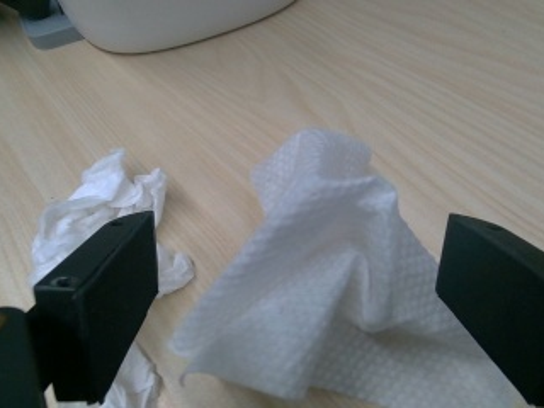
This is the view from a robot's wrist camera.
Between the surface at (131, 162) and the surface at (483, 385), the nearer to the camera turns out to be the surface at (483, 385).
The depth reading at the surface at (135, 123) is 0.210 m.
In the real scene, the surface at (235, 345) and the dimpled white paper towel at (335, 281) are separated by 0.038 m, point to point.
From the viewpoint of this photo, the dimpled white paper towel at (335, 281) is 0.122 m away.
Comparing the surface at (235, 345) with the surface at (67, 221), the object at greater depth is the surface at (67, 221).
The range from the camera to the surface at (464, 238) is 0.089 m.
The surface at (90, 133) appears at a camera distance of 0.206 m.
